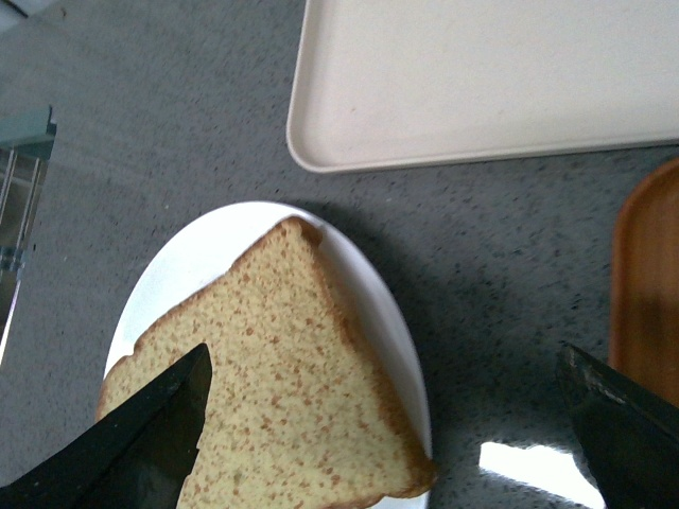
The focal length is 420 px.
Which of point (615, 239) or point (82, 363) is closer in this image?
point (615, 239)

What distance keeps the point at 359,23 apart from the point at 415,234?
0.435ft

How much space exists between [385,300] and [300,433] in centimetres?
6.4

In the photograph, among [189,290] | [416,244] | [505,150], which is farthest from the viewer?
[189,290]

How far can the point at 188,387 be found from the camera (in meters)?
0.09

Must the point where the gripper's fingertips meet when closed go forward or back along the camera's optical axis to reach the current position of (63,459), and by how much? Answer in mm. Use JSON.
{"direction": "back", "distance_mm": 36}

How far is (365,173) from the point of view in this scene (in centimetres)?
23.0

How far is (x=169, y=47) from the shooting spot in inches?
14.83

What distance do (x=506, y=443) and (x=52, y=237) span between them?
1.584 feet

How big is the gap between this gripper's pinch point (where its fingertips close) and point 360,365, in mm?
63

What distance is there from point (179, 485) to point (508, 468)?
131mm

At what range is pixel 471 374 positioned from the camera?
0.18 metres

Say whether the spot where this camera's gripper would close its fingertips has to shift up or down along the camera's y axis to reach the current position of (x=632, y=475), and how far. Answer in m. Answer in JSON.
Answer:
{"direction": "down", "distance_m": 0.018}

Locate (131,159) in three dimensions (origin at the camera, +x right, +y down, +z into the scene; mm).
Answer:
(-190, -91, 382)

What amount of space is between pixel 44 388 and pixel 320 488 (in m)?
0.37

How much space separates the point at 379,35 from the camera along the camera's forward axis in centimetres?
23.3

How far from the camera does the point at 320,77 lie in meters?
0.26

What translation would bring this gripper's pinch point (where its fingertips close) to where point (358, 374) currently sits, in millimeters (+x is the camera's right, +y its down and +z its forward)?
(-1, 21, 60)

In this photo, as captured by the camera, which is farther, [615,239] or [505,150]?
[505,150]

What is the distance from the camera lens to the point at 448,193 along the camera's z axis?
0.654 ft

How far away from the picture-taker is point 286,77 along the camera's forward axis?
28.0 centimetres

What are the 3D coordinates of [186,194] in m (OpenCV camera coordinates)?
(-0.118, -0.049, 0.322)

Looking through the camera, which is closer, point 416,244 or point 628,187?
point 628,187

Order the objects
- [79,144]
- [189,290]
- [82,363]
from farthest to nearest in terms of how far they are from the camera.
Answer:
[79,144] → [82,363] → [189,290]

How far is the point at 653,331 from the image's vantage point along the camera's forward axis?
139mm

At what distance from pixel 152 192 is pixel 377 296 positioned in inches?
10.03

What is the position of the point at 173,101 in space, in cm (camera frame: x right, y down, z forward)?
(-14.2, -13.4, 35.7)
